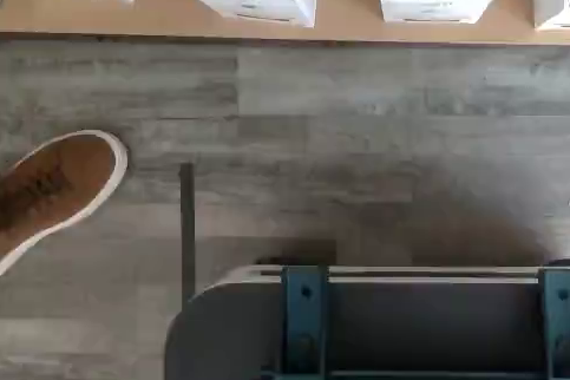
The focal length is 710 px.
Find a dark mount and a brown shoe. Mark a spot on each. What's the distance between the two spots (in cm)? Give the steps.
Dark mount: at (432, 335), depth: about 67.8 cm
Brown shoe: at (50, 194), depth: about 96.9 cm
Offset in the image plane: about 51.0 cm
Depth offset = 96.9 - 67.8 = 29.1 cm
Straight-line distance = sqrt(offset in the image plane^2 + depth offset^2) = sqrt(51.0^2 + 29.1^2) = 58.7 cm
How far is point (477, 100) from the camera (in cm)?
100.5
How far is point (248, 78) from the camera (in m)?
1.02
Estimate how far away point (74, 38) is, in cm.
102.3
